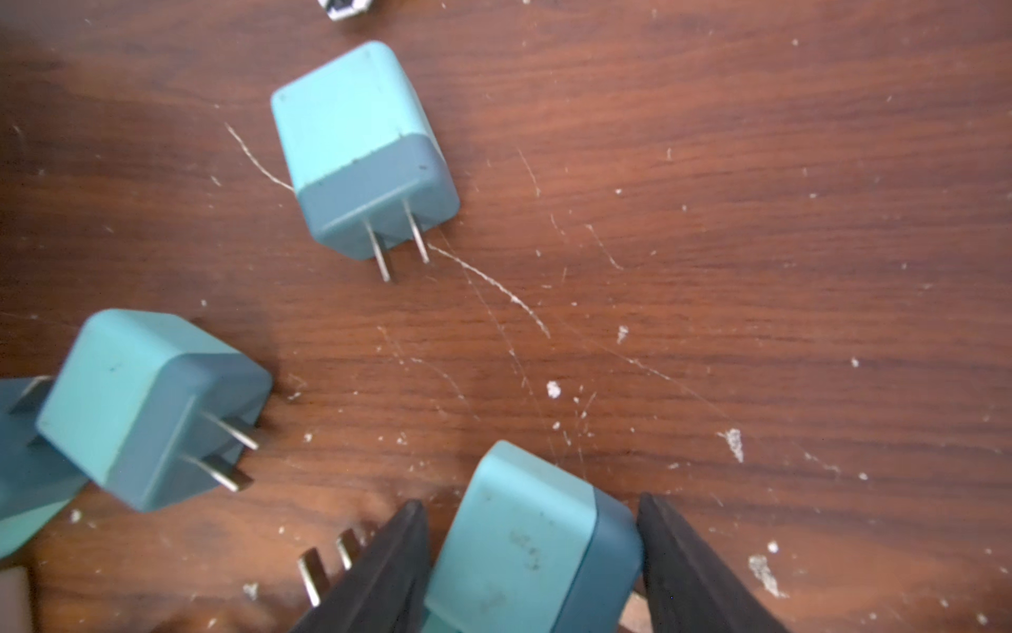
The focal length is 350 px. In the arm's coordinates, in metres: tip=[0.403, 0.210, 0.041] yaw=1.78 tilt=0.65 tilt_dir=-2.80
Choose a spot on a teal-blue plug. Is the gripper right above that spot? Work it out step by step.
Teal-blue plug: pixel (531, 547)
Going straight down, the gripper lands at: (524, 520)
Error right in the image ≈ 0.003 m
Error up in the image ≈ -0.001 m
Image right, in the arm's axes = (cos(yaw), sin(yaw)) = (cos(1.78), sin(1.78)) = (-0.208, 0.978)
Image up, in the arm's axes = (-sin(yaw), cos(yaw)) = (-0.978, -0.208)
Move = error right × image right + error up × image up = 0.003 × (-0.208, 0.978) + (-0.001) × (-0.978, -0.208) = (0.000, 0.003) m
Target = tip + move = (0.403, 0.210) + (0.000, 0.003) = (0.403, 0.213) m
Distance to move = √(0.000² + 0.003²) = 0.003 m
Lined up (within 0.02 m)? 0.003 < 0.02, so yes
